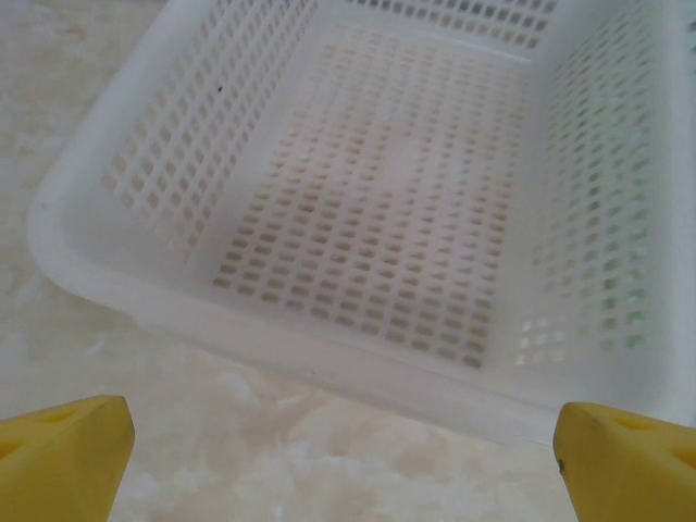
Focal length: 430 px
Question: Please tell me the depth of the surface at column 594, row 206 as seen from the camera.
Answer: about 23.4 cm

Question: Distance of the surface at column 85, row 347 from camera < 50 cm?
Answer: yep

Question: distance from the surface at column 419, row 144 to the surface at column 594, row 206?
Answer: about 12.8 cm

